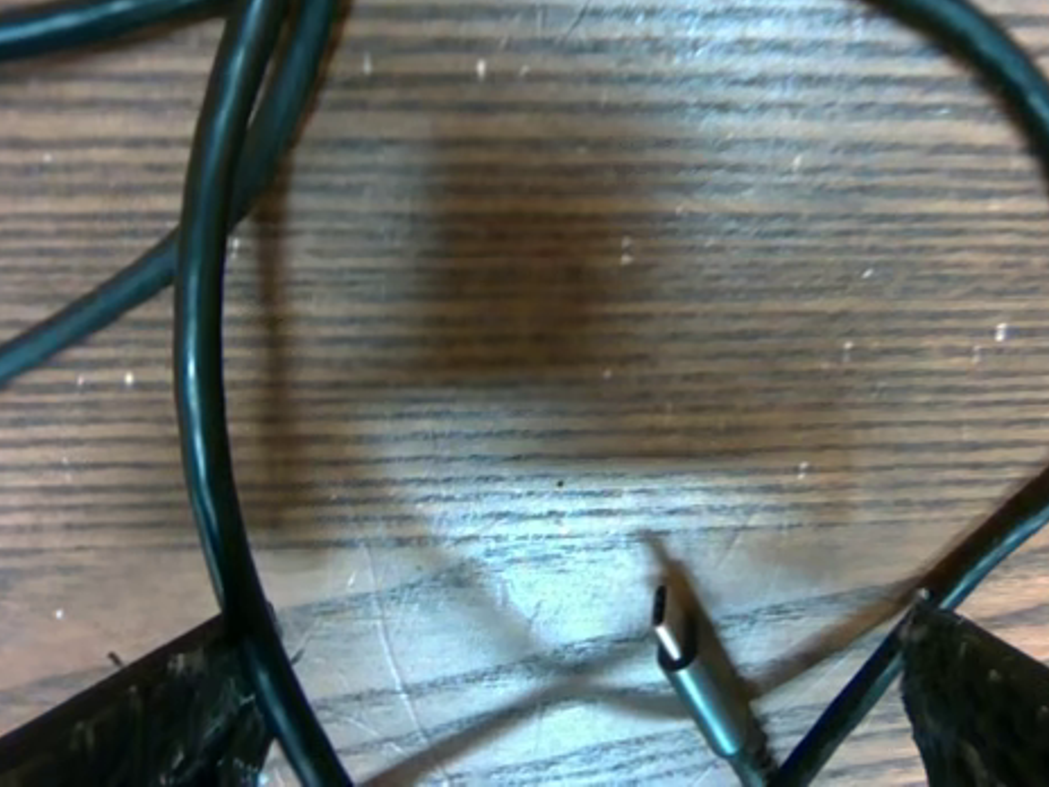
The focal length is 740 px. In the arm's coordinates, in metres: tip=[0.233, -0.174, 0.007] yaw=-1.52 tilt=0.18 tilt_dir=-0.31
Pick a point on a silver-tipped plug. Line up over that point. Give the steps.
Silver-tipped plug: pixel (695, 666)
Where the gripper would land: (587, 564)
Error right in the picture ≈ 0.017 m
Error up in the picture ≈ -0.015 m
Picture right, in the arm's axes = (cos(yaw), sin(yaw)) = (cos(-1.52), sin(-1.52)) = (0.051, -0.999)
Picture up, in the arm's axes = (-sin(yaw), cos(yaw)) = (0.999, 0.051)
Move = error right × picture right + error up × picture up = 0.017 × (0.051, -0.999) + (-0.015) × (0.999, 0.051) = (-0.014, -0.018) m
Target = tip + move = (0.233, -0.174) + (-0.014, -0.018) = (0.219, -0.192) m
Length of the move = √((-0.014)² + (-0.018)²) = 0.023 m
Lined up already (within 0.02 m)? 0.023 ≥ 0.02, so no
